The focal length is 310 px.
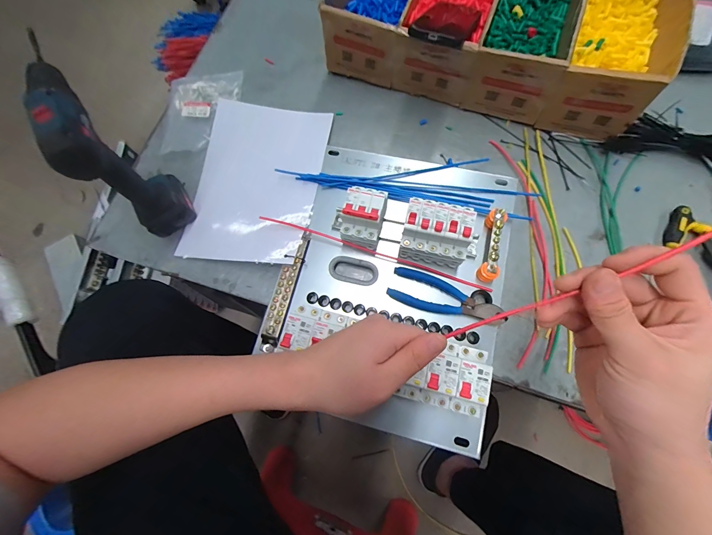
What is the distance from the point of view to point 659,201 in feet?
1.62

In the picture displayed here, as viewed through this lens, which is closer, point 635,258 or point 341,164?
point 635,258

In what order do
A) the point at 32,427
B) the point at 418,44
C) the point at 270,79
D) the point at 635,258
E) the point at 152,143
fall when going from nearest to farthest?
the point at 635,258
the point at 32,427
the point at 418,44
the point at 152,143
the point at 270,79

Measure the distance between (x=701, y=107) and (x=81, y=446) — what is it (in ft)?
3.18

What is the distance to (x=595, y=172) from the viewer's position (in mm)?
506

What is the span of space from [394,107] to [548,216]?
32.6cm

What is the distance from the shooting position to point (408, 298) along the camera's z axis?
0.44m

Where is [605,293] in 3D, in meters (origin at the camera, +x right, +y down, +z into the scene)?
(0.169, 0.017, 0.211)

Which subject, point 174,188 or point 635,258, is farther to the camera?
point 174,188

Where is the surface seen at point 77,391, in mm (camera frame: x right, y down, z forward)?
(-228, 101, 256)

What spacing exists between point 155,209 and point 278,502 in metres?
0.55

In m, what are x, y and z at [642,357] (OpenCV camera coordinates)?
(0.178, 0.056, 0.194)

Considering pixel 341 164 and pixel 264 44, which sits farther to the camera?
pixel 264 44

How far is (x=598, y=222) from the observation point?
48.5 cm

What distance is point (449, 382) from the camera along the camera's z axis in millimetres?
352

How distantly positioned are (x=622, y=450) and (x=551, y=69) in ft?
1.58

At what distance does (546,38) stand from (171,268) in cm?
72.7

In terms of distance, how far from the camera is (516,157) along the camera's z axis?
526mm

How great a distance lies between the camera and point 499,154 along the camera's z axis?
526mm

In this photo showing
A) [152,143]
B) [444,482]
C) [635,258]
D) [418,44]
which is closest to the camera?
[635,258]

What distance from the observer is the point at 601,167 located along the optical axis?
508 mm

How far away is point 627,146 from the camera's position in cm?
51.3

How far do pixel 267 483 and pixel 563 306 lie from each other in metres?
0.64
